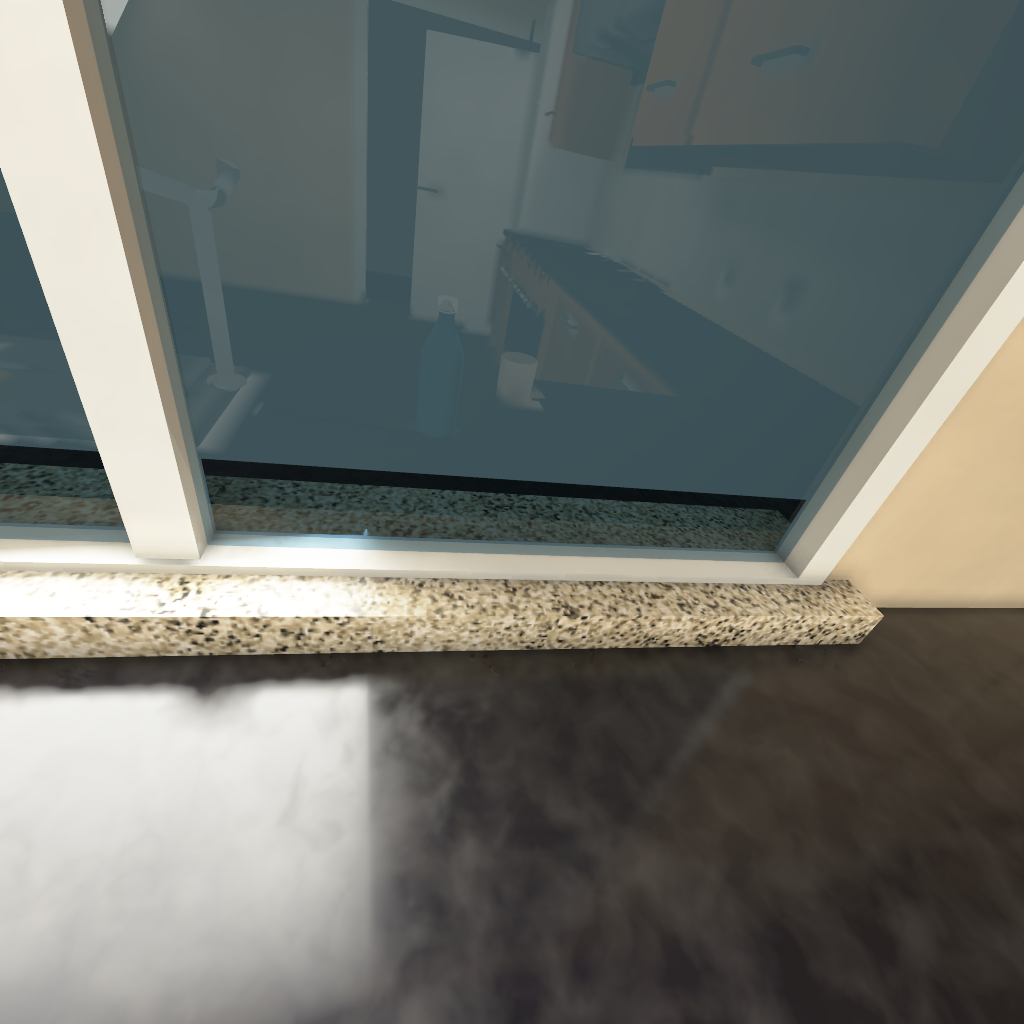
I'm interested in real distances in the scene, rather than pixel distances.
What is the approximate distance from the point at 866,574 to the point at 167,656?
77.4cm

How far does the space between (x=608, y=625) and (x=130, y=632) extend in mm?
422

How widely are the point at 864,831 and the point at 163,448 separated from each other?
64.3 cm

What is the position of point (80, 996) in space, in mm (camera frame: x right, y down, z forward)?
(-227, 255, 255)

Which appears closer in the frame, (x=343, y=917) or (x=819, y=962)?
(x=343, y=917)

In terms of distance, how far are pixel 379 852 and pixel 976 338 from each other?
0.630m

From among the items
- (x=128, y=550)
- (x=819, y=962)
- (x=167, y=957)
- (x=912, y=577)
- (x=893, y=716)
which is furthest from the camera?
(x=912, y=577)

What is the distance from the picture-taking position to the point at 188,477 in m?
0.400

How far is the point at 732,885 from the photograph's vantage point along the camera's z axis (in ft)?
1.159

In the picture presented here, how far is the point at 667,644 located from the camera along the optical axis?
0.530m

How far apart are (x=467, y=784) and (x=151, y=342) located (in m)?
0.393

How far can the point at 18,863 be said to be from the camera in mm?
292

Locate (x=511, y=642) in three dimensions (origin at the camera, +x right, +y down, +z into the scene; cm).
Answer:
(-0.1, 13.0, 48.3)

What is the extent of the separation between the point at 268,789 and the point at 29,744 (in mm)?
172

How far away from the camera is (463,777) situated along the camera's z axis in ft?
1.248

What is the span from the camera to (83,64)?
24.8cm

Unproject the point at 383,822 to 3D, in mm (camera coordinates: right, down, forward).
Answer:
(-92, 222, 345)

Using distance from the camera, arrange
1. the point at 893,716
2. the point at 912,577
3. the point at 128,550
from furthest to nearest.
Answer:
1. the point at 912,577
2. the point at 893,716
3. the point at 128,550

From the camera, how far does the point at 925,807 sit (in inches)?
17.01

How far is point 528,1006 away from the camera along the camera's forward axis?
0.282m

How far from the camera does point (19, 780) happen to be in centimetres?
32.6

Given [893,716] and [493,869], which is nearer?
[493,869]

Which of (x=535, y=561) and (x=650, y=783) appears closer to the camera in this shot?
(x=650, y=783)
